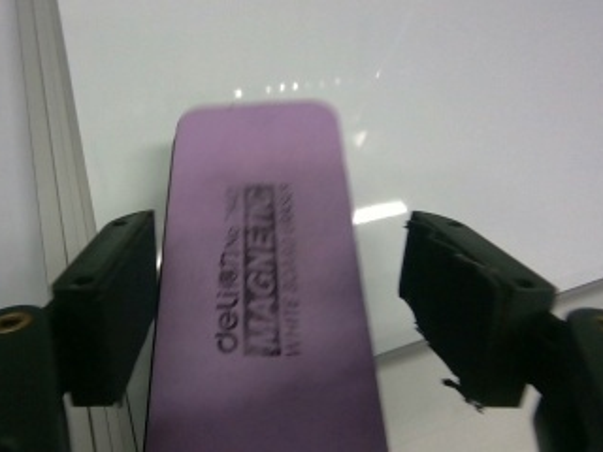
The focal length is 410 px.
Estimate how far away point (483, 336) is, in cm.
7.1
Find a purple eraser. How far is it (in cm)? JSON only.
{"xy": [264, 373], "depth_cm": 8.5}
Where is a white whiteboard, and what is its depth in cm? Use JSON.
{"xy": [483, 91], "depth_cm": 19.7}
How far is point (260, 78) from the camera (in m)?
0.189
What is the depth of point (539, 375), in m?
0.067
